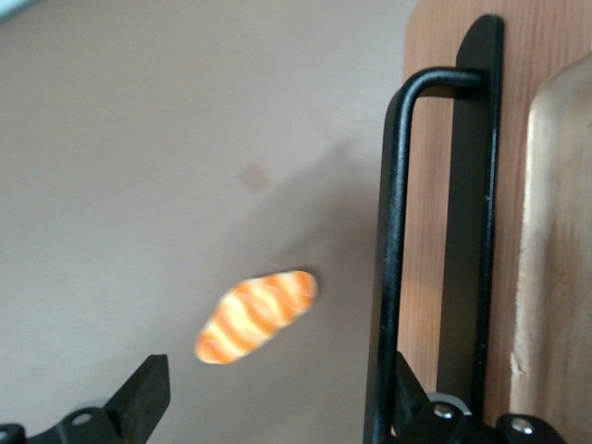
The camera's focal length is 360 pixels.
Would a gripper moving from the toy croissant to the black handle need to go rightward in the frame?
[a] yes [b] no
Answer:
a
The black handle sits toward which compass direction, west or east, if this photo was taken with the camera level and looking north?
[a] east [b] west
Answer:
a
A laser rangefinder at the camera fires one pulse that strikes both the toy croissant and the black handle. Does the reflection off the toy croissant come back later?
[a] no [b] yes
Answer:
b
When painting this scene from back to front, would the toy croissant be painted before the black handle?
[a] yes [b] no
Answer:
a
